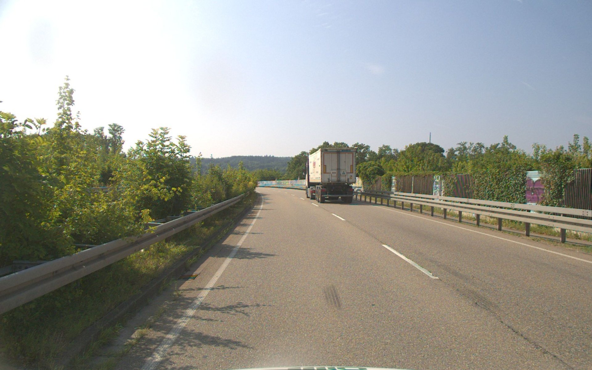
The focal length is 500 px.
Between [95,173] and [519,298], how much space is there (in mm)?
6028

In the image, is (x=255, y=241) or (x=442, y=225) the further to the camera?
(x=442, y=225)

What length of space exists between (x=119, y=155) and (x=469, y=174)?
38.9 m

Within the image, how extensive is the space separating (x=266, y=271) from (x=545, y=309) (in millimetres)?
4470

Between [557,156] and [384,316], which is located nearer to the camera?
[384,316]

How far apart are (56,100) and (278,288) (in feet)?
12.7

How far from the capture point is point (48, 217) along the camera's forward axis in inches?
210

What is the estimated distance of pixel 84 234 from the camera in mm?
7043

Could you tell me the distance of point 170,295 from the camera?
22.5ft

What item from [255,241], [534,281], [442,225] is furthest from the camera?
[442,225]

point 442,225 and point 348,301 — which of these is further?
point 442,225

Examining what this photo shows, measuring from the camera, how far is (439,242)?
1264 cm

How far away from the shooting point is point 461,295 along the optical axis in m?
6.86

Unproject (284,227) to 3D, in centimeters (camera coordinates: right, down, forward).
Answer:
(-55, 147, 1682)

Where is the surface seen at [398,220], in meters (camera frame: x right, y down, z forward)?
(3.83, 1.47, 19.63)

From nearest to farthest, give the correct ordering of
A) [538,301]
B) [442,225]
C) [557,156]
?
[538,301] < [442,225] < [557,156]

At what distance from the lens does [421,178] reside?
36.6 m

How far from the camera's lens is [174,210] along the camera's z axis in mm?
12341

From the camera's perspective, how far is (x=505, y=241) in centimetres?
1286

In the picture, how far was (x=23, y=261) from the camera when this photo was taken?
5.07 meters

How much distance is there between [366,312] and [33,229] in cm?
381

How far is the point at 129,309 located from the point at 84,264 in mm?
753

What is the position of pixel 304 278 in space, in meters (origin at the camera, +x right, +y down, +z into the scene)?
(0.05, 1.49, 8.03)
